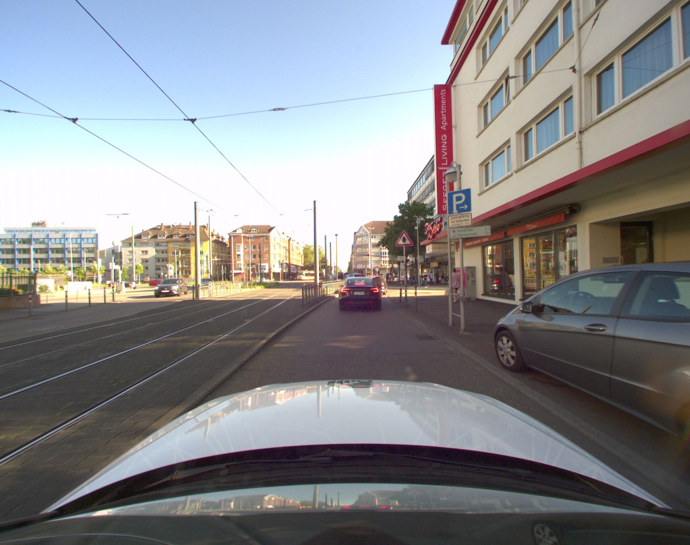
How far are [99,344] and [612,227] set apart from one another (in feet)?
42.7

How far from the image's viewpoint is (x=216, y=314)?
35.6 feet

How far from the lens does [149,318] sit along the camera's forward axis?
10388mm

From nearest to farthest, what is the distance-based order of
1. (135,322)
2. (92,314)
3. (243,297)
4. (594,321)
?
(594,321)
(135,322)
(92,314)
(243,297)

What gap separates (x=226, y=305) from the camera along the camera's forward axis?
1398 cm

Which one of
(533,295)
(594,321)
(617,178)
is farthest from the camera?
(617,178)

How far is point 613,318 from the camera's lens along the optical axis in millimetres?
2621

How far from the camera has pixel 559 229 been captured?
870 centimetres

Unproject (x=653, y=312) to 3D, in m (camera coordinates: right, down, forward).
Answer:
(2.66, 0.34, 2.40)

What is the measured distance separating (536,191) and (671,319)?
19.7 ft

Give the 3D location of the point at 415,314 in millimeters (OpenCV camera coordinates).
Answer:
(2550, 1519, 10156)

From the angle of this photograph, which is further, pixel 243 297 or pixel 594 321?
pixel 243 297

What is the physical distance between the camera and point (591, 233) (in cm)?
753

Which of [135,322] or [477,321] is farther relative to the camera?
[135,322]

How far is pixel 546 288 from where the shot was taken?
3637 mm

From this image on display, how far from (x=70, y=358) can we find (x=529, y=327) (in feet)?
25.4

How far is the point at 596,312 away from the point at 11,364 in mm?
8665

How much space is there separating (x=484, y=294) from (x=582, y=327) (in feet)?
37.5

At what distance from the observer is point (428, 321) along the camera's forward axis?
8.57 m

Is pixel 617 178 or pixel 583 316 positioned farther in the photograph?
pixel 617 178

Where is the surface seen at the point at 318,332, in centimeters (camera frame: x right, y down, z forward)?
(-73, 160, 754)

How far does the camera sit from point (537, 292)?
12.5 ft

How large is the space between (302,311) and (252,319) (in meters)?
2.00
